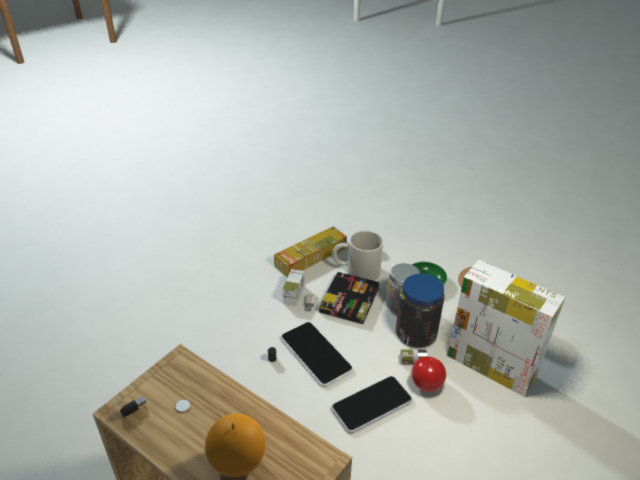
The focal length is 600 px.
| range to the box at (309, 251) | 1.4 metres |
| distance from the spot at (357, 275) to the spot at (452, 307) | 0.2 metres |
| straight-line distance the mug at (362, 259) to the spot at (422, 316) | 0.2 metres |
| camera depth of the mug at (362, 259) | 1.3 metres |
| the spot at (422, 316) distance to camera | 1.2 metres |
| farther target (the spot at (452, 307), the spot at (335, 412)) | The spot at (452, 307) |
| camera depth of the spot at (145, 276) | 1.4 metres |
